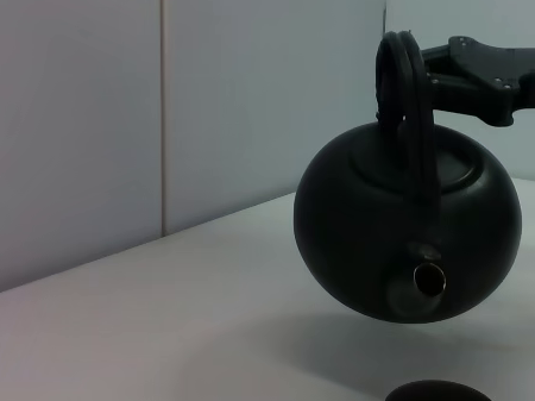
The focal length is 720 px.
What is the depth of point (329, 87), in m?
0.87
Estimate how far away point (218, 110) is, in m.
0.69
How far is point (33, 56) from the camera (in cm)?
51.5
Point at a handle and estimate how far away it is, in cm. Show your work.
Pixel: (403, 88)
Edge pixels: (397, 34), (413, 198)
Apparent size = √((413 − 397)² + (198 − 34)²) = 165 px
Physical size ≈ 8.9 cm
Depth = focal length × physical size / apparent size = 720 × 8.9 / 165 = 38.8 cm
